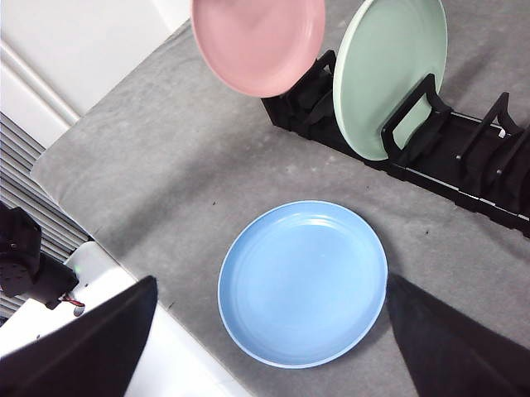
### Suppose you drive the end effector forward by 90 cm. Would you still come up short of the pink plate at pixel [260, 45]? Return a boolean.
false

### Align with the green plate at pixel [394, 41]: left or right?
Hmm, right.

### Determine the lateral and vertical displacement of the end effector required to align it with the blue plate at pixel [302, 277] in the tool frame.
To center the blue plate at pixel [302, 277] on the tool axis, the gripper moves 3.6 cm to the right and 17.6 cm down.

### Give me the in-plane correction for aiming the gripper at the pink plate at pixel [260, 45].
You'd go 1.4 cm to the left and 8.1 cm up.

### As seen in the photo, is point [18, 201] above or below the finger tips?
Point [18, 201] appears above the finger tips in the photo.

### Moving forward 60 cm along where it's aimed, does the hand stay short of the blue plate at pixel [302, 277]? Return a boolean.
false

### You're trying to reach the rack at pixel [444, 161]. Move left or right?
Right, as far as I can tell.

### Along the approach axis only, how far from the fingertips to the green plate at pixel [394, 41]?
It's 36.2 cm.

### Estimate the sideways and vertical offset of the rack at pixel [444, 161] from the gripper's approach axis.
The alignment correction needed for the rack at pixel [444, 161] in the gripper's own frame is 21.2 cm to the right and 5.4 cm down.

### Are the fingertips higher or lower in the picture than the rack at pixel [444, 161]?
The fingertips are lower in the picture.

